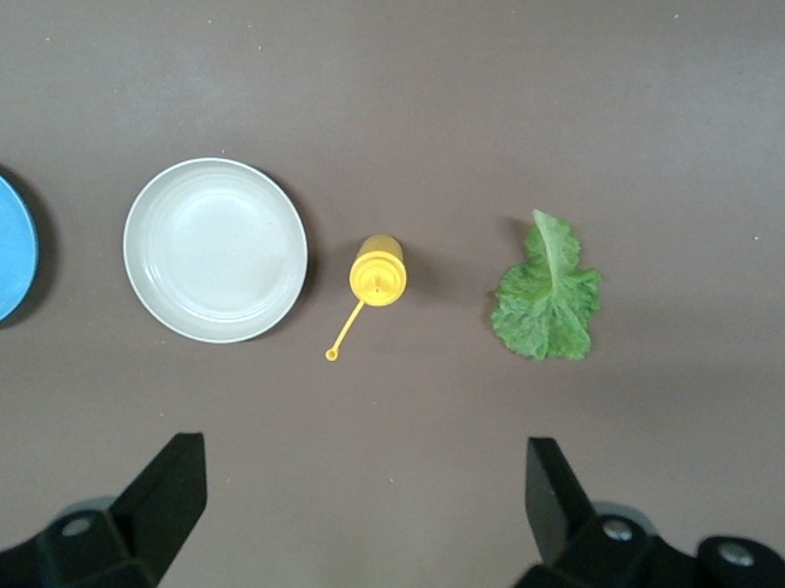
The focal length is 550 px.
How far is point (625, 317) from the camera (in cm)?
60.5
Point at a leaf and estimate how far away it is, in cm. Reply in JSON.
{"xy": [547, 296], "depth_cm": 58.1}
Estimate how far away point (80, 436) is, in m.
0.642
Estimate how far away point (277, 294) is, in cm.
60.1
